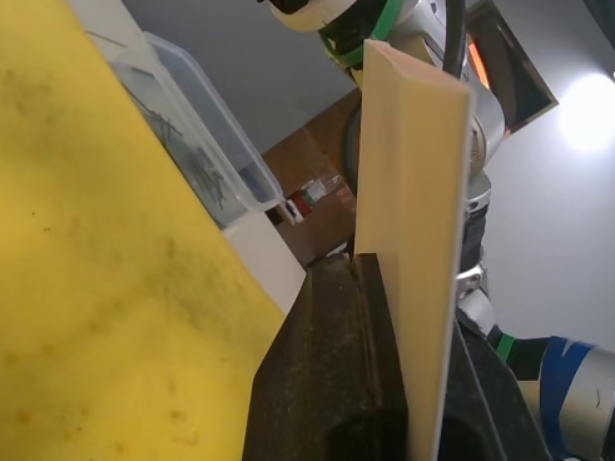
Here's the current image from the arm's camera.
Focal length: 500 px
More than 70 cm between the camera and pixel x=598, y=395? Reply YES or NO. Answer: NO.
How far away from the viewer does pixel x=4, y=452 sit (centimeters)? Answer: Roughly 17.2 cm.
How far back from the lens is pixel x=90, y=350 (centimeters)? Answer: Roughly 23.5 cm.
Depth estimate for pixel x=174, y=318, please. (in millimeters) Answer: Roughly 311 mm.
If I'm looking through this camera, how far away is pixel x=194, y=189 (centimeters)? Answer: Roughly 46.9 cm.
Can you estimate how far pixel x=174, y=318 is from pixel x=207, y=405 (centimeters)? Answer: Roughly 5.7 cm.
